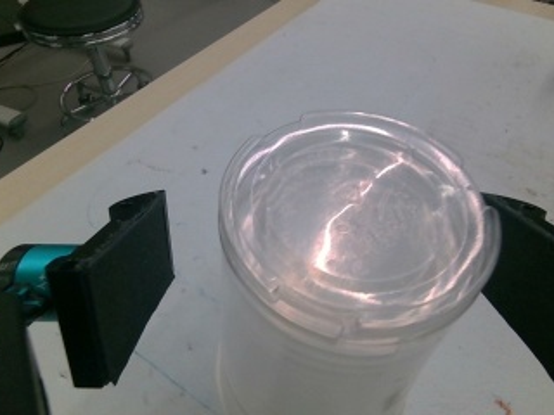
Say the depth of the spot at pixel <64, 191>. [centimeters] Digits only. 31
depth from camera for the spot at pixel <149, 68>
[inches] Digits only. 63
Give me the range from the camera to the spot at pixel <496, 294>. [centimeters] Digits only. 9
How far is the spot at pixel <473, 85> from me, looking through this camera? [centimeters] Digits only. 42
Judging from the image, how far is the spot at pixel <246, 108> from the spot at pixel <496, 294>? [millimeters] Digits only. 332
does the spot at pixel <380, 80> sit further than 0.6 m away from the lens no
